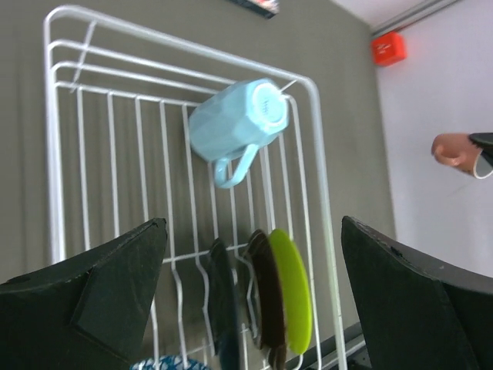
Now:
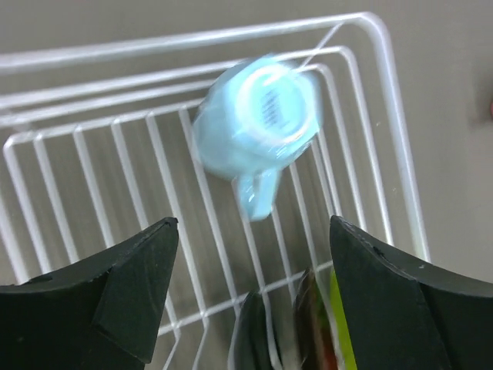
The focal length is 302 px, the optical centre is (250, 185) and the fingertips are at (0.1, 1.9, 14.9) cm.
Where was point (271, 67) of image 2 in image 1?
[270, 84]
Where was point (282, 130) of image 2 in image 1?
[270, 119]
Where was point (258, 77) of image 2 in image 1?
[263, 87]
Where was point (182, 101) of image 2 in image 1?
[185, 100]
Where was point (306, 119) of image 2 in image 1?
[283, 117]
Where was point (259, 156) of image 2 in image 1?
[257, 130]
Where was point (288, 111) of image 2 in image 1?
[274, 110]
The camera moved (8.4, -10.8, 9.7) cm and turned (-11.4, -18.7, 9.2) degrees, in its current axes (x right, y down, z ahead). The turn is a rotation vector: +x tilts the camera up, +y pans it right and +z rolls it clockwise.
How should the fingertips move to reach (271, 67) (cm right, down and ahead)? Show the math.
Same point in image 1: (270, 84)
Lens distortion: small
Corrected for the turn = (270, 84) rotated by (11.4, 18.7, -9.2) degrees = (357, -11)
Parallax in x = 357 - 271 = 86 px
Pixels from centre = 357 - 250 = 107 px
Depth = (focal length × move right - pixels from centre × move ahead) / parallax = (302 × 8.4 - 107 × 9.7) / 86 = (2536.8 - 1037.9) / 86 = 1498.9 / 86 = 17.4 cm
Right of the camera = (x - centre x) × depth / focal length = (271 - 250) × 17.4 / 302 = 1.2 cm
Down from the camera = (y - centre y) × depth / focal length = (67 - 185) × 17.4 / 302 = -6.8 cm
Offset = (right, down, depth) - fingertips = (1.2, -6.8, 17.4) - (0.1, 1.9, 14.9) = (1.1, -8.7, 2.5) cm
Between the fingers? no
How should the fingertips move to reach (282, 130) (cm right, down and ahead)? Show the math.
Same point in image 1: (270, 119)
Lens distortion: small
Corrected for the turn = (270, 119) rotated by (11.4, 18.7, -9.2) degrees = (362, 33)
Parallax in y = 33 - 130 = -97 px
Pixels from centre = 33 - 185 = -152 px
Depth = (focal length × move down - pixels from centre × move ahead) / parallax = (302 × (-10.8) - (-152) × 9.7) / (-97) = (-3261.6 - (-1474.4)) / (-97) = -1787.2 / (-97) = 18.4 cm
Right of the camera = (x - centre x) × depth / focal length = (282 - 250) × 18.4 / 302 = 1.9 cm
Down from the camera = (y - centre y) × depth / focal length = (130 - 185) × 18.4 / 302 = -3.4 cm
Offset = (right, down, depth) - fingertips = (1.9, -3.4, 18.4) - (0.1, 1.9, 14.9) = (1.8, -5.3, 3.5) cm
Between the fingers? no
